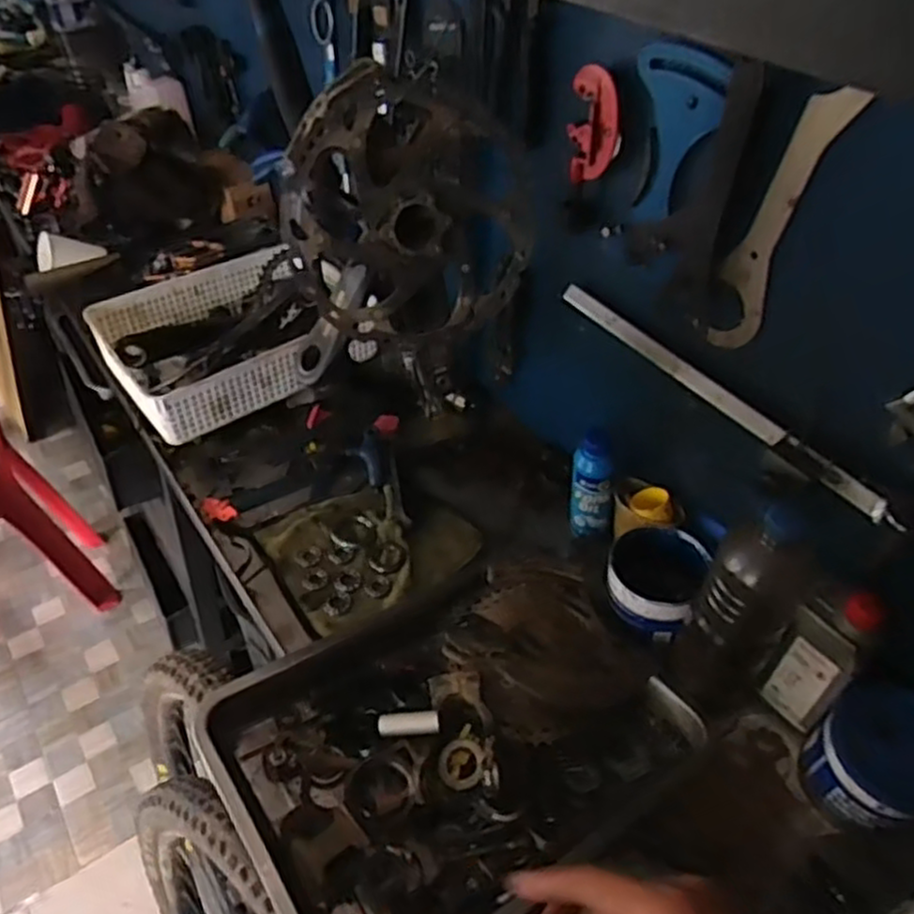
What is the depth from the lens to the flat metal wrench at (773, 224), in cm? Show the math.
Edges: (843, 87), (715, 347)
True size parallel to the image plane ≈ 23.0 cm
Size in the image = sqrt((843 - 715)^2 + (347 - 87)^2) = 290 px
Focal length ≈ 740 px
Depth = focal length * true size / size in the image = 740 * 23.0 / 290 = 58.7 cm
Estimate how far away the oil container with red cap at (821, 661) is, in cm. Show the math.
Edges: (865, 591), (789, 724)
True size parallel to the image plane ≈ 14.0 cm
Size in the image = sqrt((865 - 789)^2 + (724 - 591)^2) = 153 px
Depth = focal length * true size / size in the image = 740 * 14.0 / 153 = 67.7 cm
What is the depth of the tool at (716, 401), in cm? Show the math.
Edges: (562, 293), (903, 528)
True size parallel to the image plane ≈ 38.6 cm
Size in the image = sqrt((903 - 562)^2 + (528 - 293)^2) = 414 px
Depth = focal length * true size / size in the image = 740 * 38.6 / 414 = 69.0 cm
